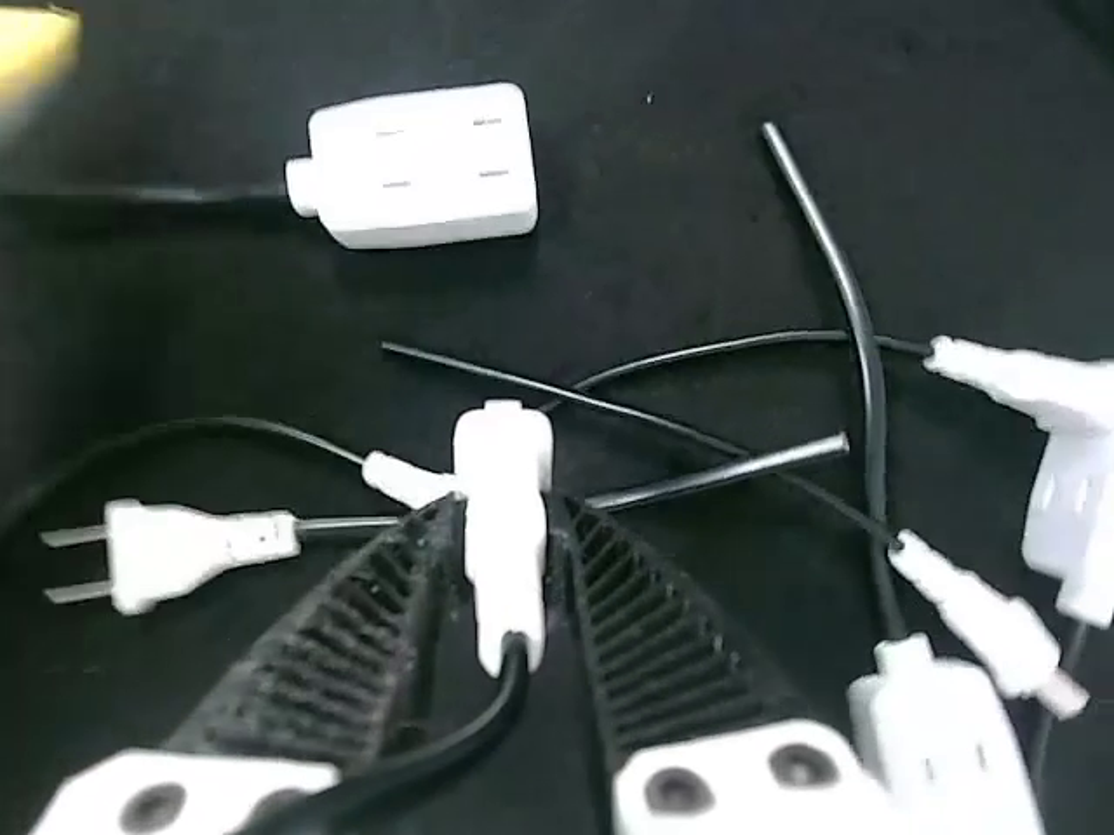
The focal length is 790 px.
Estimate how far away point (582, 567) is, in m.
0.11
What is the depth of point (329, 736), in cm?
8.2
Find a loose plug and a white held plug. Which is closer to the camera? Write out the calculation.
Loose plug: at (166, 548), depth ≈ 17.9 cm
White held plug: at (502, 456), depth ≈ 13.1 cm
Compare the depths: 13.1 < 17.9
Answer: white held plug
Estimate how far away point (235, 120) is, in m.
0.19
